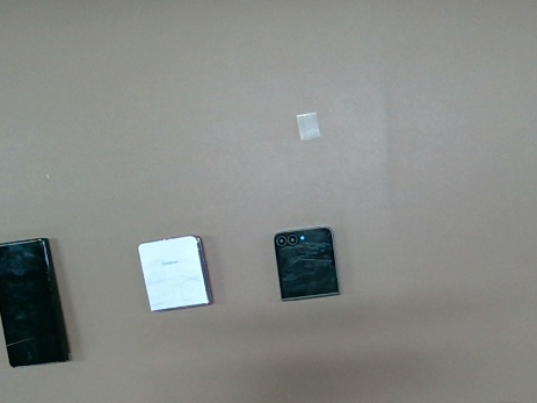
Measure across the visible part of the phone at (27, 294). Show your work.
Real size ≈ 15.4 cm
Endpoints: (18, 241), (40, 362)
Apparent size = √((40 - 18)² + (362 - 241)²) = 123 px
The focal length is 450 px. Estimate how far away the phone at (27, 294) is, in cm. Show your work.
Distance from the camera = focal length · real size / apparent size = 450 · 15.4 / 123 = 56.3 cm
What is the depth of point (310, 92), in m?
0.531
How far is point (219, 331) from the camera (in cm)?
56.4
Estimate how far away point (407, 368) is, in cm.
56.4
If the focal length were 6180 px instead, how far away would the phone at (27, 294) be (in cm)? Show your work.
Distance from the camera = focal length · real size / apparent size = 6180 · 15.4 / 123 = 773.8 cm
